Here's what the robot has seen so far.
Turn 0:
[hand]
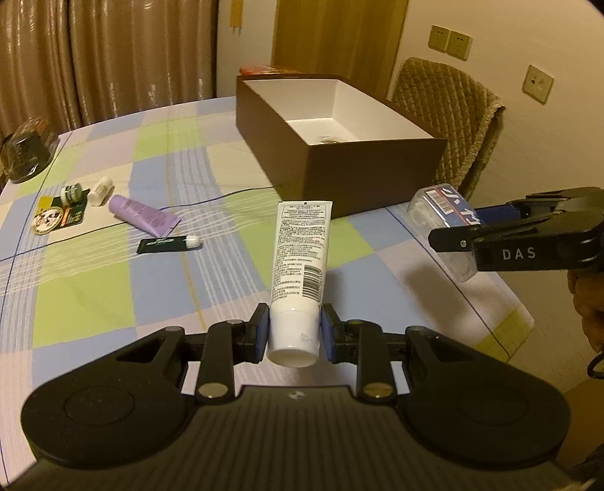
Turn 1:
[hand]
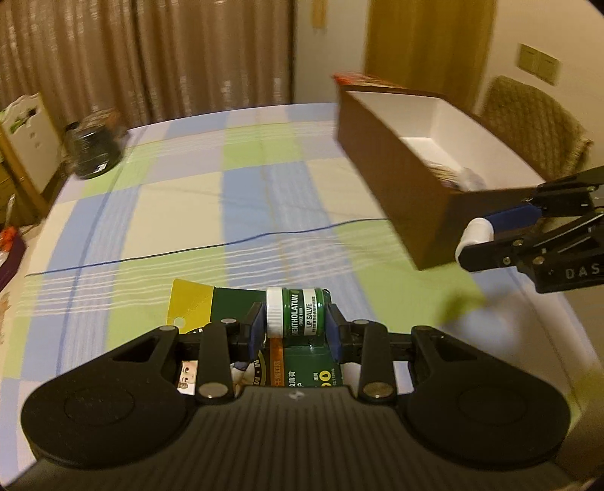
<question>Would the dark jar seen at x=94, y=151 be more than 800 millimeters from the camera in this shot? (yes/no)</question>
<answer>no</answer>
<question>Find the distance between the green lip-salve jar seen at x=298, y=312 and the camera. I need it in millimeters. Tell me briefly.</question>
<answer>I'd estimate 145 millimeters.</answer>
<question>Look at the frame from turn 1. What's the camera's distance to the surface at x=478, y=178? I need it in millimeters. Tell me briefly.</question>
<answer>369 millimeters, roughly.</answer>
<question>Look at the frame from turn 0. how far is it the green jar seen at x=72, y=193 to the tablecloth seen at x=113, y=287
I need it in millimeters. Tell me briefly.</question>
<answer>The distance is about 205 millimeters.</answer>
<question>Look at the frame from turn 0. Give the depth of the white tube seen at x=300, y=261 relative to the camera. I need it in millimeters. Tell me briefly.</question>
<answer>That's 167 millimeters.</answer>
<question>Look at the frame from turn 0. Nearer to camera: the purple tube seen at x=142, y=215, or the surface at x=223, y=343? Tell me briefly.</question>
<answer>The surface at x=223, y=343 is closer.</answer>
